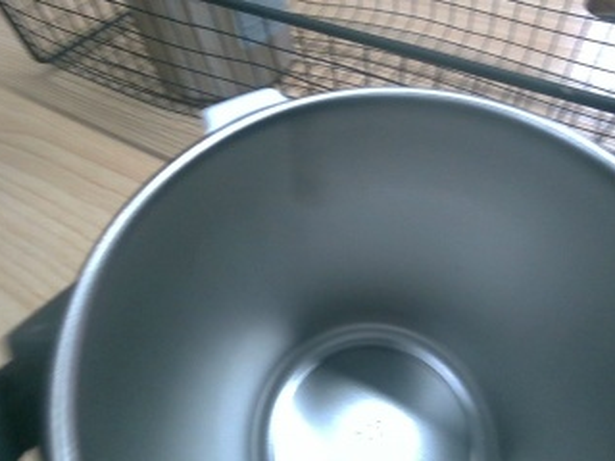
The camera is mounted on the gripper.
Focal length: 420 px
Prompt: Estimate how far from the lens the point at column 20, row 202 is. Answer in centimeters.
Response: 22.0

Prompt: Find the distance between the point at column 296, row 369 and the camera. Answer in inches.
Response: 4.7

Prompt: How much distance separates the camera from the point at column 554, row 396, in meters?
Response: 0.087

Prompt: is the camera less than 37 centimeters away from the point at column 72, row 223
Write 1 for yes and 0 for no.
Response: 1

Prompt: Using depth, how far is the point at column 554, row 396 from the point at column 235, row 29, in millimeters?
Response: 213

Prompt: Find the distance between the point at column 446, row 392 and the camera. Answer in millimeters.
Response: 113

